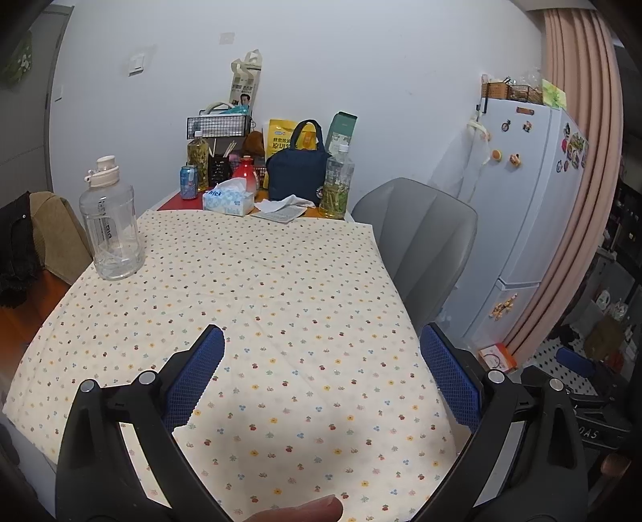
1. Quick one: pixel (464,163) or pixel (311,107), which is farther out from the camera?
The farther one is pixel (464,163).
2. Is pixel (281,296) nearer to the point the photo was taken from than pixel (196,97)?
yes
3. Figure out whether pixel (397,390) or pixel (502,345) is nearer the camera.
Pixel (397,390).
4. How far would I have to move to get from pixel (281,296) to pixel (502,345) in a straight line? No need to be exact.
About 154 cm apart.
